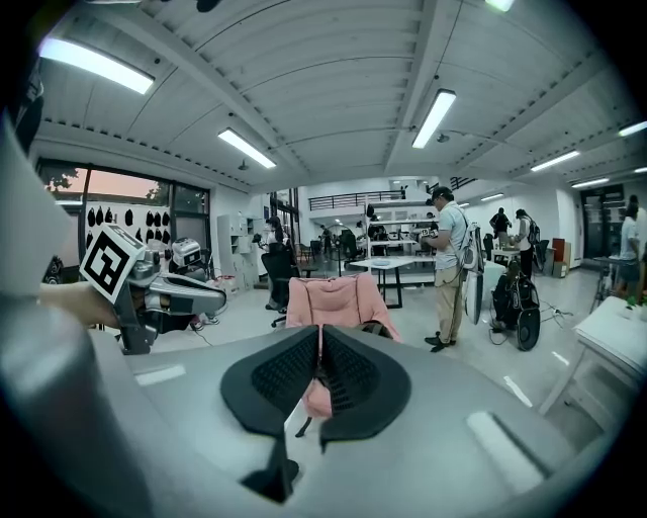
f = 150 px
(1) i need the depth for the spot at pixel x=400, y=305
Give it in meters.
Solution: Roughly 2.249 m
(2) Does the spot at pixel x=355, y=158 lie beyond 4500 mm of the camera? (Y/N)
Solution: N
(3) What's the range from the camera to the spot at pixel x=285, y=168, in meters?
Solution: Roughly 3.356 m
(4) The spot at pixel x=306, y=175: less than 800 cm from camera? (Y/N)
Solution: Y
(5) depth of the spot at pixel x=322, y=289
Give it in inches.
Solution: Roughly 43.0 in
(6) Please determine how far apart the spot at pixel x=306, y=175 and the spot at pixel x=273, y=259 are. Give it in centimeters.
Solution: Roughly 273.0 cm
